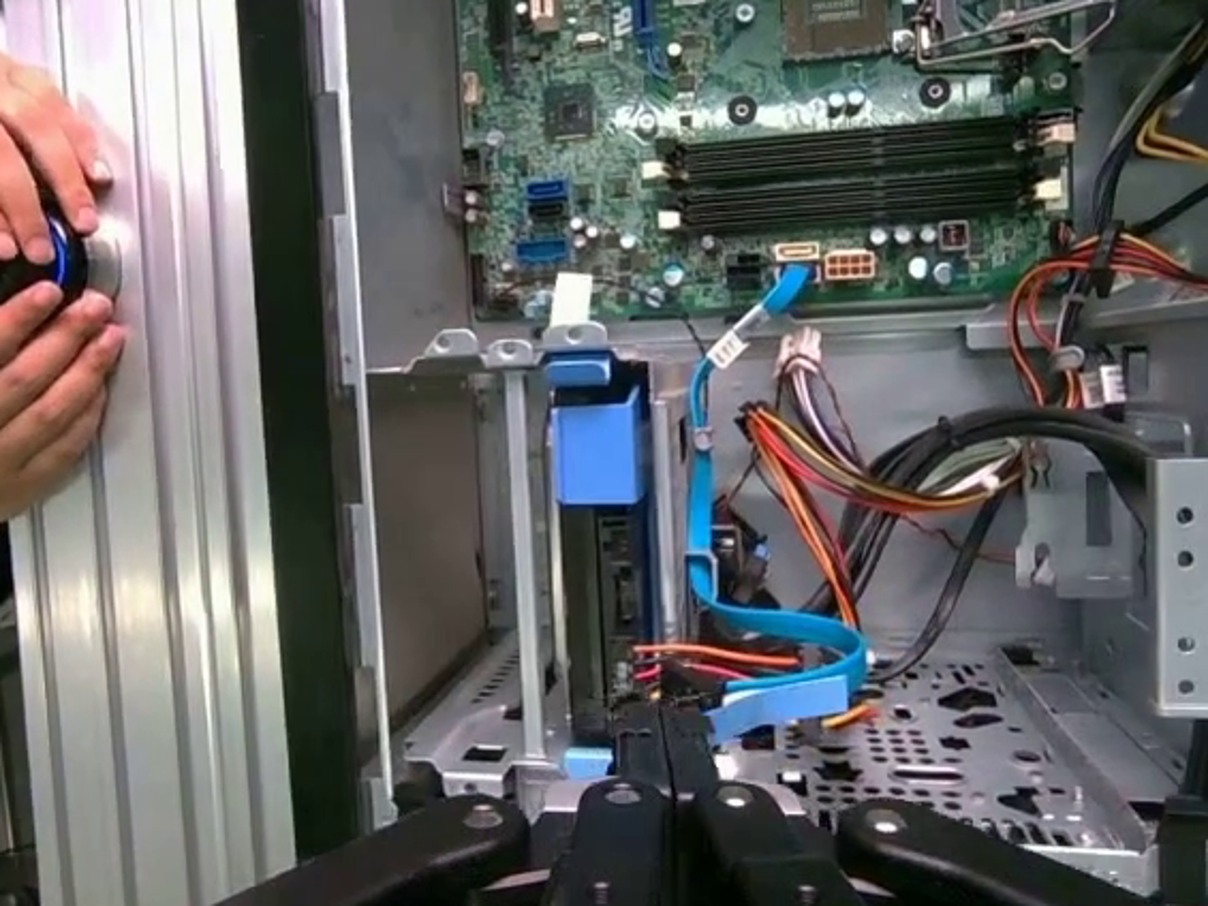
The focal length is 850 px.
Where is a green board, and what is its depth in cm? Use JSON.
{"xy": [565, 110], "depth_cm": 36.4}
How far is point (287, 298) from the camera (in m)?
0.223
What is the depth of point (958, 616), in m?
0.358
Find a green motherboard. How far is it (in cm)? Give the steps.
Location: (708, 110)
Endpoints: (462, 107), (1072, 107)
Apparent size = 1072 - 462 = 610 px
Physical size: about 24.9 cm
Depth = focal length * physical size / apparent size = 850 * 24.9 / 610 = 34.7 cm
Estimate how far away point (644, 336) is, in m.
0.371
